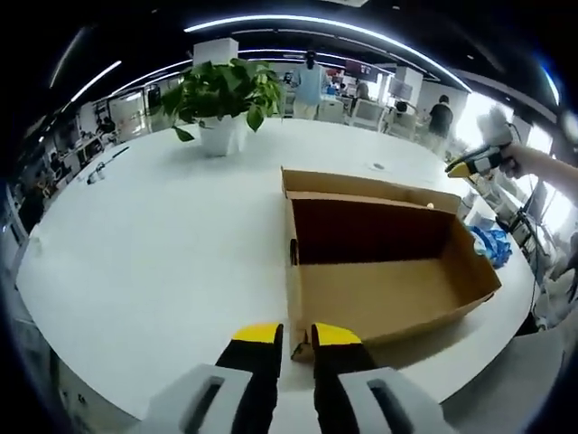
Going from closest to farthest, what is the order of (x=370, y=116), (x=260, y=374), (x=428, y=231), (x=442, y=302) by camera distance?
(x=260, y=374), (x=442, y=302), (x=428, y=231), (x=370, y=116)

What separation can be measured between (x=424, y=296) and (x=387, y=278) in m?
0.068

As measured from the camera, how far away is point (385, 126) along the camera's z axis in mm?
2665

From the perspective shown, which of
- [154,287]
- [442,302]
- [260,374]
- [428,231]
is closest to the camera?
[260,374]

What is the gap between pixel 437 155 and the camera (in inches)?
107.56

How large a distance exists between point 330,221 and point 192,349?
0.227 m

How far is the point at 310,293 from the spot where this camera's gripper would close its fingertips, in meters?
0.106

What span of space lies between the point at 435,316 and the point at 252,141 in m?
0.687

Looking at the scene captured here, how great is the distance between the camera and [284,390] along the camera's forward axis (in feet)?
0.480

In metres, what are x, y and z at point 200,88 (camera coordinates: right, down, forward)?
(-0.227, -0.342, 0.298)

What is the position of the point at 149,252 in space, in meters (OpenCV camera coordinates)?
(-0.241, 0.027, 0.240)

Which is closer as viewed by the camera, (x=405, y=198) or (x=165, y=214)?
(x=165, y=214)

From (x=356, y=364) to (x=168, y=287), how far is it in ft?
0.811

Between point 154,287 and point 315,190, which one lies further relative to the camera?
point 315,190

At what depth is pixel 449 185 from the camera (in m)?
0.580

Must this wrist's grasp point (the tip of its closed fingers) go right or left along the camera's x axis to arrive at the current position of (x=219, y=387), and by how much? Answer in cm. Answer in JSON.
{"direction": "left", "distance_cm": 2.5}

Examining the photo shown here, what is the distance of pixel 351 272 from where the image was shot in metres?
0.254

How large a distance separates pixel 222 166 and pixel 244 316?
0.388m

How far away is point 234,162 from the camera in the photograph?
46.4 cm

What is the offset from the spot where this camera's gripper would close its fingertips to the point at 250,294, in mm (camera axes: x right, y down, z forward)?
(-55, 21, 97)

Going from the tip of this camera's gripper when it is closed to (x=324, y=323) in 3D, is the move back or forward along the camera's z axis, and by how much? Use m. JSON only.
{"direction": "forward", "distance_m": 0.073}

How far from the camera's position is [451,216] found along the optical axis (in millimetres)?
249

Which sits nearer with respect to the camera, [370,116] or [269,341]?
[269,341]

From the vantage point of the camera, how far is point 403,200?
0.389m

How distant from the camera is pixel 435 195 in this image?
0.308 m

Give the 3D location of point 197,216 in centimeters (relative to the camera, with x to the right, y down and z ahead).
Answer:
(-18.0, -3.4, 30.7)

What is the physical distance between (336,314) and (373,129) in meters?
2.785
